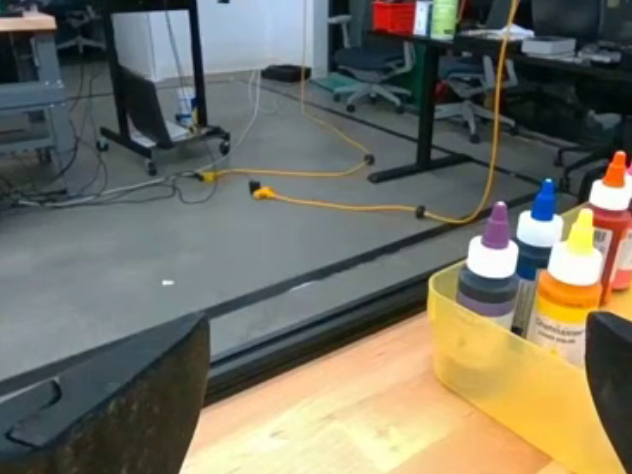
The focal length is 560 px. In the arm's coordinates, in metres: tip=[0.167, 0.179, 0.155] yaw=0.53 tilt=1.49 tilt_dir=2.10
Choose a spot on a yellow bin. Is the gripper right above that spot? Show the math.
Yellow bin: pixel (479, 343)
Going straight down, the gripper lands: below the picture
Error right in the picture ≈ 0.068 m
Error up in the picture ≈ 0.169 m
Picture right, in the arm's axes = (cos(yaw), sin(yaw)) = (cos(0.53), sin(0.53)) = (0.863, 0.506)
Picture up, in the arm's axes = (-sin(yaw), cos(yaw)) = (-0.506, 0.863)
Move = error right * picture right + error up * picture up = 0.068 * (0.863, 0.506) + 0.169 * (-0.506, 0.863) = (-0.027, 0.180) m
Target = tip + move = (0.167, 0.179) + (-0.027, 0.180) = (0.140, 0.359) m
Length of the move = sqrt((-0.027)^2 + 0.180^2) = 0.182 m
Lined up (within 0.02 m)? 0.182 >= 0.02, so no
